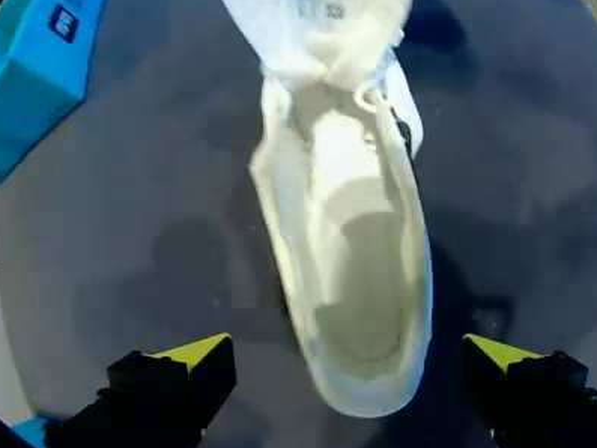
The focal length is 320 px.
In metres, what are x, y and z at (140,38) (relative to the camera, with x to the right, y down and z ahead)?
(-0.211, -0.230, 0.319)

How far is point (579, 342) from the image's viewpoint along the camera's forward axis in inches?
6.96

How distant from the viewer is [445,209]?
21.9 centimetres

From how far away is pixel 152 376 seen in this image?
0.227 feet

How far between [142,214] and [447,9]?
356 mm

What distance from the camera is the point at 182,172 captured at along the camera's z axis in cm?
27.6

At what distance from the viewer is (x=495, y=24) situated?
22.0 cm

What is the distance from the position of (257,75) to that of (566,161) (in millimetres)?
287

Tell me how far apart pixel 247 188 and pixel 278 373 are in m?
0.152

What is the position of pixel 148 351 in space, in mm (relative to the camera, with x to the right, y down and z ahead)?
(-151, 121, 269)

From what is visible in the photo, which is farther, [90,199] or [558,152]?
[90,199]

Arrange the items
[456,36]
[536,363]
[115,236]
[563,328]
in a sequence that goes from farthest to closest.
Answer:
1. [115,236]
2. [456,36]
3. [563,328]
4. [536,363]

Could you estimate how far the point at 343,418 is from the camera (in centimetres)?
22.1

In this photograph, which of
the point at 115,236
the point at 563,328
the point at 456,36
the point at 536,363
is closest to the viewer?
the point at 536,363

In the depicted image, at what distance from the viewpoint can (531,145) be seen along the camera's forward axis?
20.5 cm

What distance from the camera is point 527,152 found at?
20.6 centimetres

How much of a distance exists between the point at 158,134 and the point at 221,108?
0.240ft

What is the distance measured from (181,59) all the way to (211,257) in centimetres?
21.3

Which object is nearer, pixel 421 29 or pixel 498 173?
pixel 498 173

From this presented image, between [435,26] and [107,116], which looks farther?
[107,116]

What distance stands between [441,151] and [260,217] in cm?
15.1

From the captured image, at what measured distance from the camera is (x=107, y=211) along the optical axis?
296 mm

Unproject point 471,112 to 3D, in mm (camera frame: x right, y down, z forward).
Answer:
(138, -93, 220)
